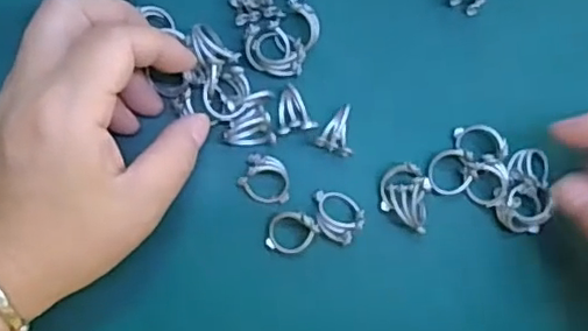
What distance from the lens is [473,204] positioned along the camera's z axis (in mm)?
327

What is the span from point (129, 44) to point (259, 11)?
0.253ft

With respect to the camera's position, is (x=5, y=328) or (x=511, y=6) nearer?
(x=5, y=328)

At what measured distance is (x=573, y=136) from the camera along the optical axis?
29.4cm

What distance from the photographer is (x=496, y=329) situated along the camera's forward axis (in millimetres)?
330

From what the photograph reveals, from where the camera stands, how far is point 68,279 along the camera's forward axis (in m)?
0.251

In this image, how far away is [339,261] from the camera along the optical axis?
318mm

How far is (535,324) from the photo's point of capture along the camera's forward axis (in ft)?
1.088

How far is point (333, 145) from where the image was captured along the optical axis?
31.1cm

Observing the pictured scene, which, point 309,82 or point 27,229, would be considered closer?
point 27,229

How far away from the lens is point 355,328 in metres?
0.319

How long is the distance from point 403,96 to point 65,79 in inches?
6.37

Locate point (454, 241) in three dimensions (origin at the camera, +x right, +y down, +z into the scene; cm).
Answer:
(7.7, 3.7, 32.8)

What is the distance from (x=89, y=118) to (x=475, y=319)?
20.4 cm

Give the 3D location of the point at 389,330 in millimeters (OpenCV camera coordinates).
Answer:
(45, 78, 323)

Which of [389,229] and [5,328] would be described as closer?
[5,328]

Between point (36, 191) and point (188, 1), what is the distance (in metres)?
0.119

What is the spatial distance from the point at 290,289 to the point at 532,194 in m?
0.125

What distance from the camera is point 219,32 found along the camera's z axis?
12.31 inches

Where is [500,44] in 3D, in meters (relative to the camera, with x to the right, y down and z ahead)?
(0.103, -0.060, 0.340)

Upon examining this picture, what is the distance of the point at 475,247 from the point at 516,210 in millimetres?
27
